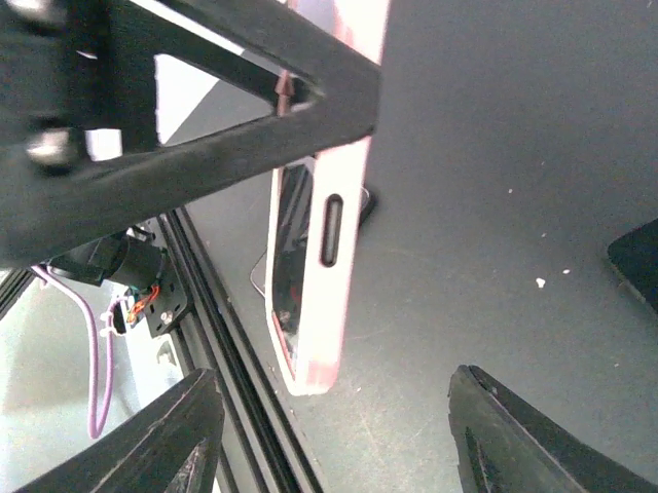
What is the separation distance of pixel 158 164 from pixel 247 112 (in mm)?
553

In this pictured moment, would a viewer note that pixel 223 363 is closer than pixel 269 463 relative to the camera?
No

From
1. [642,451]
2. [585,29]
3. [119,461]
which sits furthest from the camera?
[585,29]

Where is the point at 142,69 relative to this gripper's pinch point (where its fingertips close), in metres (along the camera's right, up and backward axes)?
(-0.069, 0.098, -0.048)

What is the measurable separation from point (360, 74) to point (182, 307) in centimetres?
44.4

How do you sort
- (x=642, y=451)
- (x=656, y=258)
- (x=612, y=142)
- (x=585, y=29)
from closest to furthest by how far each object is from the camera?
(x=642, y=451), (x=656, y=258), (x=612, y=142), (x=585, y=29)

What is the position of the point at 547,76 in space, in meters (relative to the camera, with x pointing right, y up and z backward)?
(0.191, 0.147, -0.342)

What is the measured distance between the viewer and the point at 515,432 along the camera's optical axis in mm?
63

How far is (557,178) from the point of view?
12.00 inches

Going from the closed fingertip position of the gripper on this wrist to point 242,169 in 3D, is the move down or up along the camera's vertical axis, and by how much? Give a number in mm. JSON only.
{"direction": "up", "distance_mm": 49}

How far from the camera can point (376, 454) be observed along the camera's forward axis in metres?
0.302

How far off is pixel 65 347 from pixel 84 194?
0.682 metres

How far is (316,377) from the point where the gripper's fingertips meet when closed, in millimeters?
19

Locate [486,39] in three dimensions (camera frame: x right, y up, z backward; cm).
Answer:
(16.0, 20.6, -39.5)

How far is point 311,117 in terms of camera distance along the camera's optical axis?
8.5 centimetres

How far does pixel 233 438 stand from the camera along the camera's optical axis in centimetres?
38.0

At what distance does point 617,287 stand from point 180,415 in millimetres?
286

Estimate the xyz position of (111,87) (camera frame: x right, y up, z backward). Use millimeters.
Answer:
(-76, 57, -142)

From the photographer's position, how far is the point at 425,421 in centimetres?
29.2

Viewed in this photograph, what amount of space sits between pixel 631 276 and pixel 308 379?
0.798 ft

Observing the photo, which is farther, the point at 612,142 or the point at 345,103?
the point at 612,142

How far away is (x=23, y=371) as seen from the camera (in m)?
0.668

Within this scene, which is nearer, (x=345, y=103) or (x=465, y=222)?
(x=345, y=103)

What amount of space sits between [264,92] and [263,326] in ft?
0.970

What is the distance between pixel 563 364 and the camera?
258 mm

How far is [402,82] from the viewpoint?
1.429 feet

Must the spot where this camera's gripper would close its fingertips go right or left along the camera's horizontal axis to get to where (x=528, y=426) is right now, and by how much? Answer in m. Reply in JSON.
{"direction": "right", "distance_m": 0.030}
